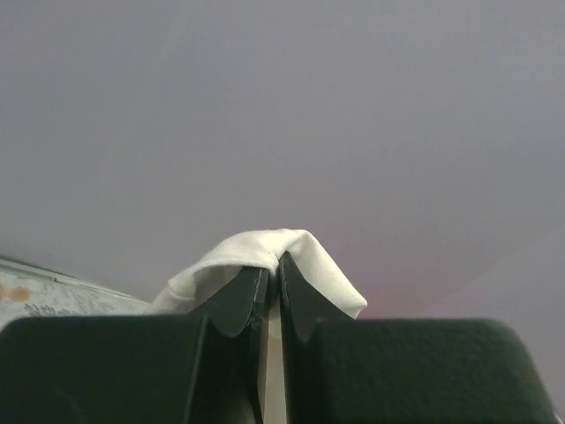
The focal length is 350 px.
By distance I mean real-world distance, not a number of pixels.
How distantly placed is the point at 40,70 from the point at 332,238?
1.726 ft

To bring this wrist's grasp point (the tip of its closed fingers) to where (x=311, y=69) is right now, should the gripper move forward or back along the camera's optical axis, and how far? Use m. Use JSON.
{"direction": "forward", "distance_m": 0.307}

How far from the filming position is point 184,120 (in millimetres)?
479

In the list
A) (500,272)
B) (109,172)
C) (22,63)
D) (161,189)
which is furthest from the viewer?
(500,272)

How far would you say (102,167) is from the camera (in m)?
0.51

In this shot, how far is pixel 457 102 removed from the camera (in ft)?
1.69

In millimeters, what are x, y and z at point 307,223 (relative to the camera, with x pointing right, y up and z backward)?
(60, -16, -648)

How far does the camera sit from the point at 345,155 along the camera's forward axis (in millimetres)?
555

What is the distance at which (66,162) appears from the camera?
19.51 inches

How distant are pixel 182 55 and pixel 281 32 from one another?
4.91 inches

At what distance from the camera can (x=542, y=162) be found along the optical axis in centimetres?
61.0

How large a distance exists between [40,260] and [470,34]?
776 mm

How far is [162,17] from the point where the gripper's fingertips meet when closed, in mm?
367

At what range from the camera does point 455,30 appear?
444mm

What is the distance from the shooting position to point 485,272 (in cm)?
84.2

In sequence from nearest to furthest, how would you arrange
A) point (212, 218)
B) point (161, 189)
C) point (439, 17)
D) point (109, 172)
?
point (439, 17), point (109, 172), point (161, 189), point (212, 218)

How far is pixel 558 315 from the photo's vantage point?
0.78 meters

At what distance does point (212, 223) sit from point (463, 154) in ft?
1.47

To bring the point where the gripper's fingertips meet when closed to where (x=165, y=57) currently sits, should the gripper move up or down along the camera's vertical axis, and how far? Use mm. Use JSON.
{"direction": "up", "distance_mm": 211}

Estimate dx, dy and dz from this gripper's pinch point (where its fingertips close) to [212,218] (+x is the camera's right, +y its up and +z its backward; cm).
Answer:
(-10.9, 1.2, -45.8)

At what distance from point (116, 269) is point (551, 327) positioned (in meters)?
0.95

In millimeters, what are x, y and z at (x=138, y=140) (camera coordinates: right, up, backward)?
(-195, 105, -488)

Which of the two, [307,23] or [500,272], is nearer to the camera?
[307,23]

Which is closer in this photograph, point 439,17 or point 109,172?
point 439,17

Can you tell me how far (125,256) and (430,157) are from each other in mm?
571

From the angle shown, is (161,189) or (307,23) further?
(161,189)

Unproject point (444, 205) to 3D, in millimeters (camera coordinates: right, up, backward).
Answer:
(324, 19, -660)
